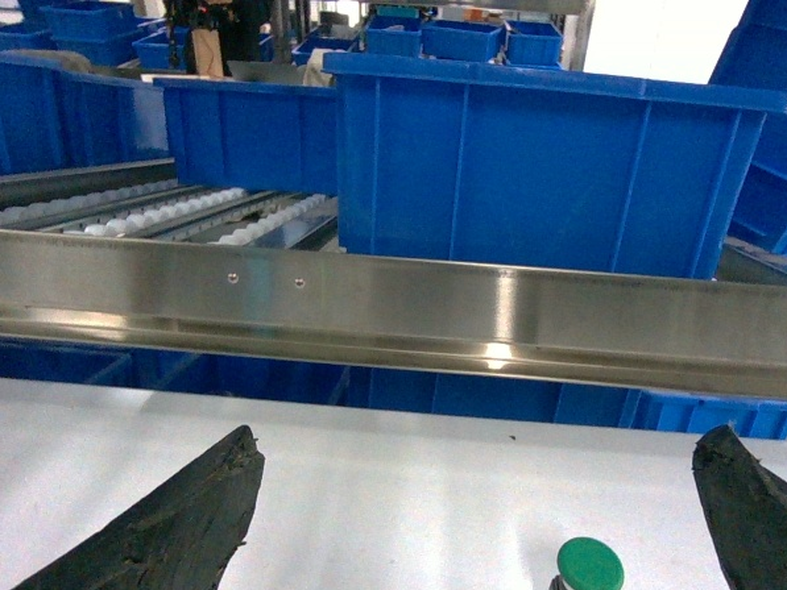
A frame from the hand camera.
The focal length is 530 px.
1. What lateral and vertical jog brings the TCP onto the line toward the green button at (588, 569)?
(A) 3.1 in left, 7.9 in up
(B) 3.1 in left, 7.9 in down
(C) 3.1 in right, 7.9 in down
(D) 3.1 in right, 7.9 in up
C
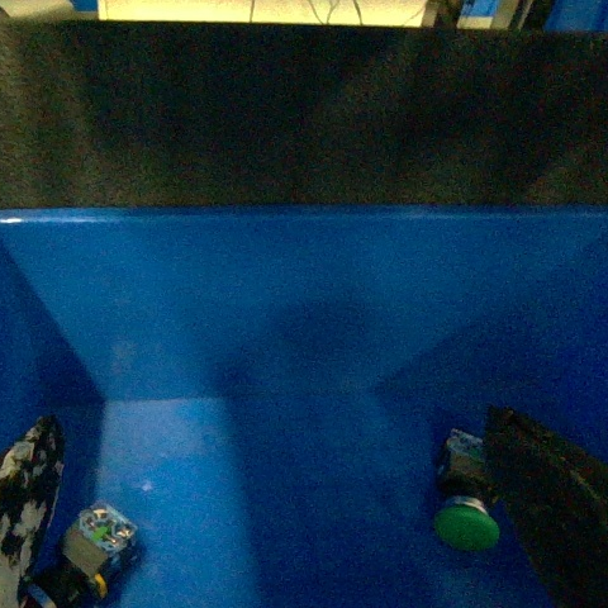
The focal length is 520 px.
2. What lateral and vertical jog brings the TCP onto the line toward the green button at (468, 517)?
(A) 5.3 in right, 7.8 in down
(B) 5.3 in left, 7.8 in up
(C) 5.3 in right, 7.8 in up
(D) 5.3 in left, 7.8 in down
A
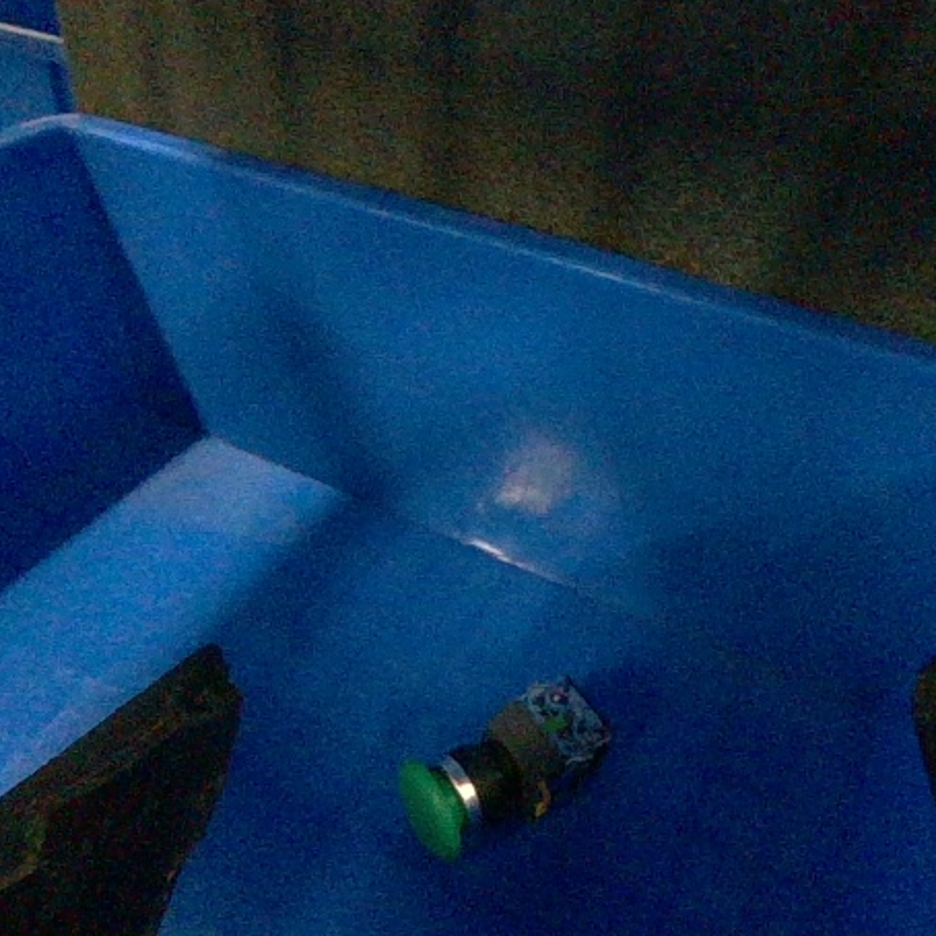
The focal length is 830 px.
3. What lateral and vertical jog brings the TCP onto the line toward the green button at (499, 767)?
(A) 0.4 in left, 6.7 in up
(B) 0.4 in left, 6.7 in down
B
